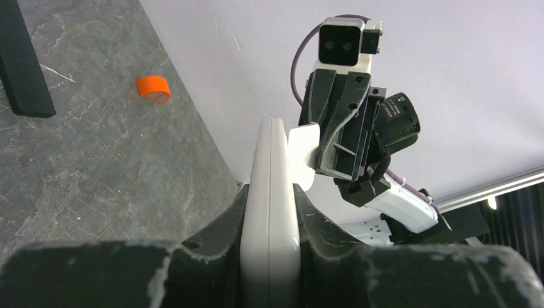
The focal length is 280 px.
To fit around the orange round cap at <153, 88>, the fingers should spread 5 centimetres.
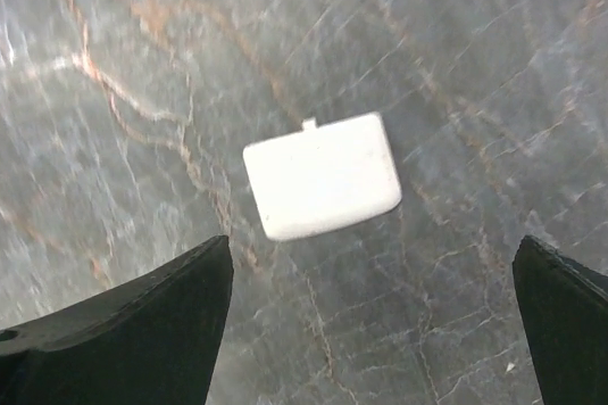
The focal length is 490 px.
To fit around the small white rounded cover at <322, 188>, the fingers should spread 5 centimetres.
